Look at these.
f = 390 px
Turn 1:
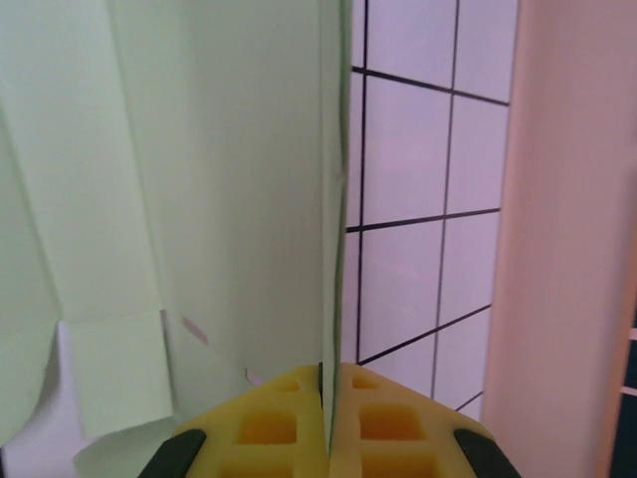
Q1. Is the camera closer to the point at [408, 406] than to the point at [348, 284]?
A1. yep

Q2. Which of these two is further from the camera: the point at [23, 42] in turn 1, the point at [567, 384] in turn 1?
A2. point at [567, 384] in turn 1

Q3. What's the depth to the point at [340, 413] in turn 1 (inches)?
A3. 2.6

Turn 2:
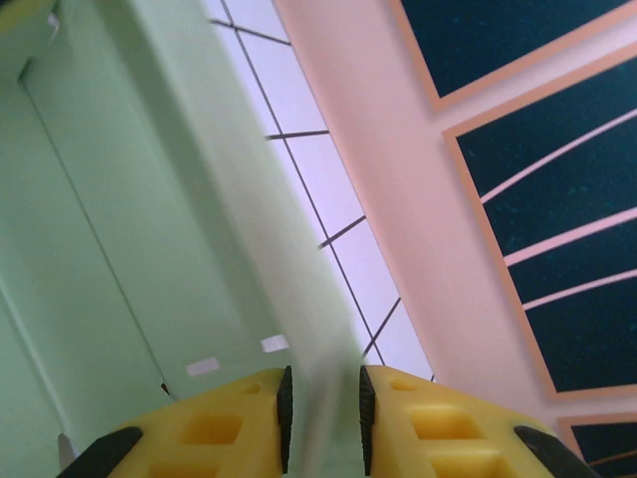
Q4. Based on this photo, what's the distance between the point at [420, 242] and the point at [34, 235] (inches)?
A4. 14.9

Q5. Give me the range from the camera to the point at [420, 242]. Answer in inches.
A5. 17.9

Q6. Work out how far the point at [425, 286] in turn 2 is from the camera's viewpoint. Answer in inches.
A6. 18.3

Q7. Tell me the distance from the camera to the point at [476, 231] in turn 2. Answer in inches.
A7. 16.8

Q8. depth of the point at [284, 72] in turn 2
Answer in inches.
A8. 15.0

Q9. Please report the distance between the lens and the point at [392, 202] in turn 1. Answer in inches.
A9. 11.1

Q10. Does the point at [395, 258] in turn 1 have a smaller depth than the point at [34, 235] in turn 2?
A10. nope

